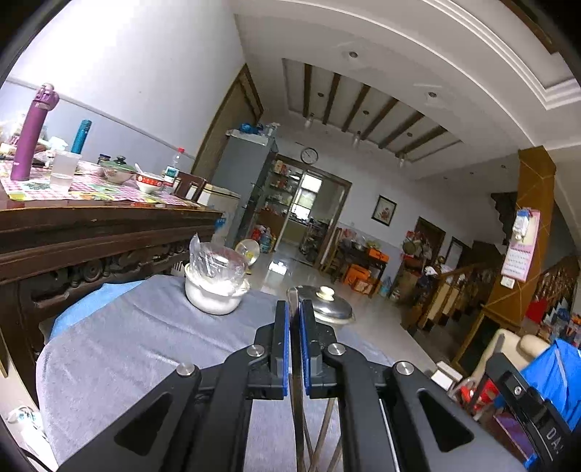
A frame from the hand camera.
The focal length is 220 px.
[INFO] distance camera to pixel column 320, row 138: 443 centimeters.
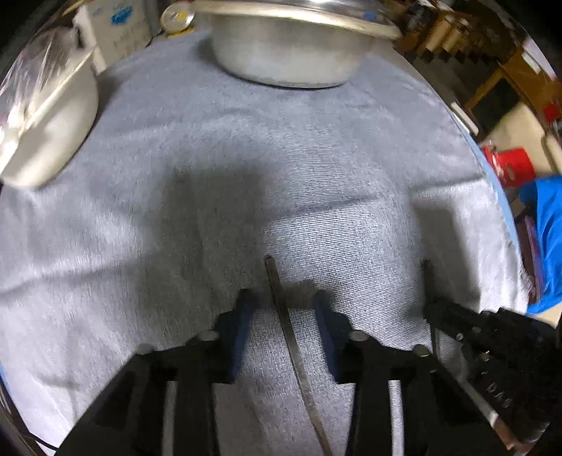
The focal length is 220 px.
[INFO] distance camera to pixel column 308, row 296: 13 centimeters.
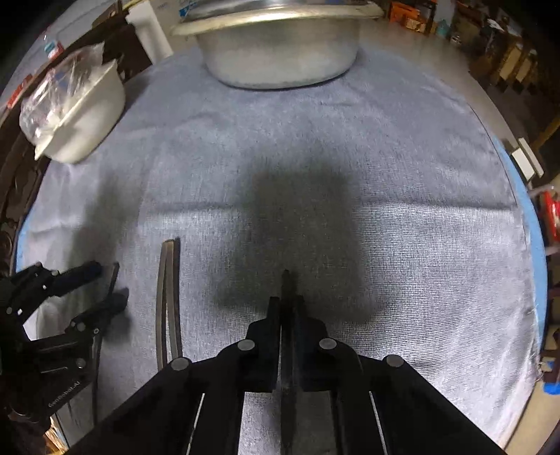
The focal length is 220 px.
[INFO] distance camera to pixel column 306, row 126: 16 centimeters.
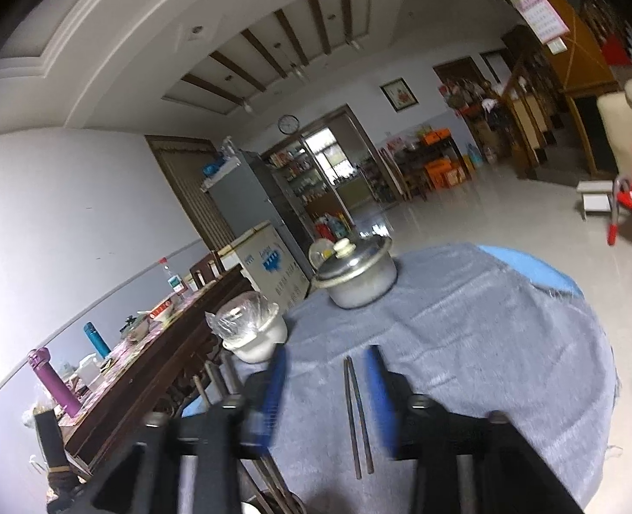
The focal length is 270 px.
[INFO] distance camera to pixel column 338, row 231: 443 centimeters.
